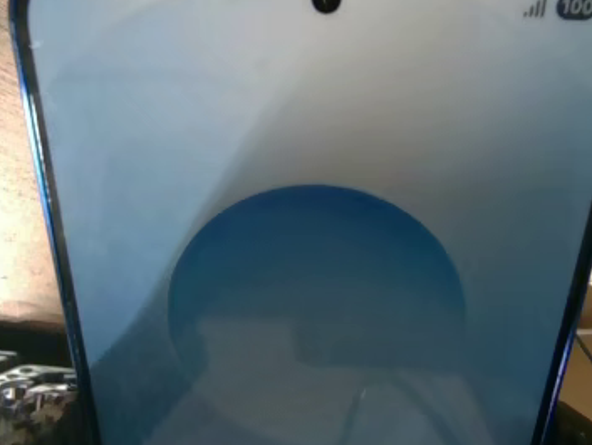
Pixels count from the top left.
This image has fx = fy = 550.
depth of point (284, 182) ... 70 mm.
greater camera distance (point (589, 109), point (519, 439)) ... Point (519, 439).
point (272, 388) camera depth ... 84 mm.
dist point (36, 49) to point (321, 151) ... 35 mm.
